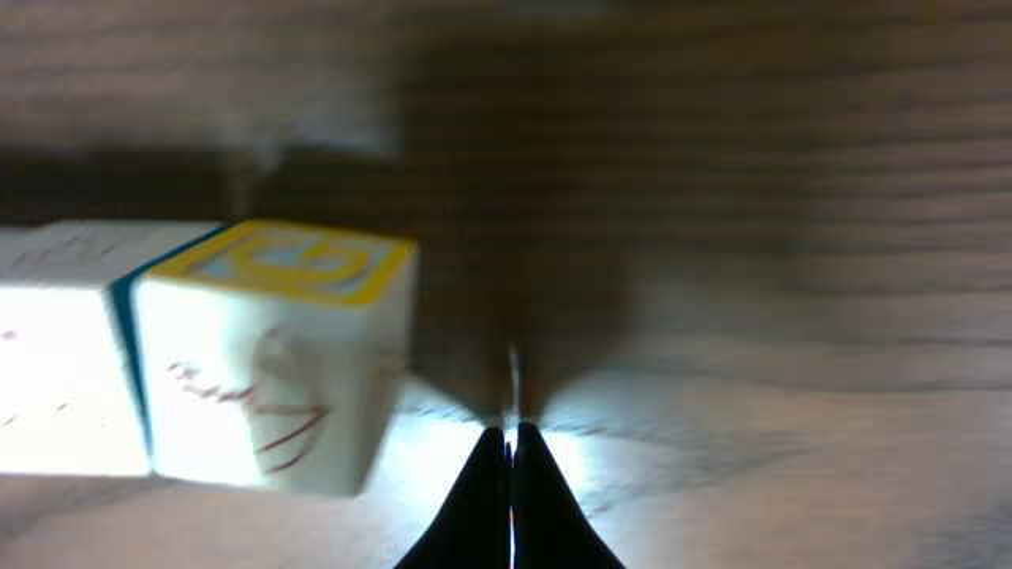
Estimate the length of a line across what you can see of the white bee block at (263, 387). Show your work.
Actual span: about 4.1 cm
Opposite edges: (255, 485), (279, 223)
Span in the image = sqrt((279 - 255)^2 + (485 - 223)^2) = 263 px
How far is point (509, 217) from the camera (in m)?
0.088
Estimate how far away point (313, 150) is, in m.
0.086
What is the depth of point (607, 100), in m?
0.081
